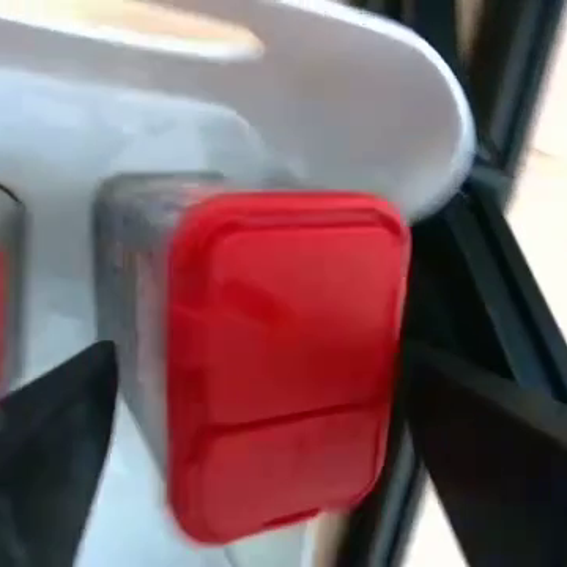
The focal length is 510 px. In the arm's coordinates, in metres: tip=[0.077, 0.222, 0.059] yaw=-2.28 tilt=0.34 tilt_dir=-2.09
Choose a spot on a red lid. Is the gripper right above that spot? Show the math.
Red lid: at (289, 266)
Where the gripper would land: (272, 367)
Error right in the picture ≈ -0.003 m
Error up in the picture ≈ 0.026 m
Picture right, in the arm's axes = (cos(yaw), sin(yaw)) = (cos(-2.28), sin(-2.28)) = (-0.651, -0.759)
Picture up, in the arm's axes = (-sin(yaw), cos(yaw)) = (0.759, -0.651)
Move = error right * picture right + error up * picture up = -0.003 * (-0.651, -0.759) + 0.026 * (0.759, -0.651) = (0.022, -0.015) m
New position = tip + move = (0.077, 0.222) + (0.022, -0.015) = (0.099, 0.207) m
Distance to move = sqrt(0.022^2 + (-0.015)^2) = 0.027 m
Lined up (within 0.02 m)? 0.027 >= 0.02, so no
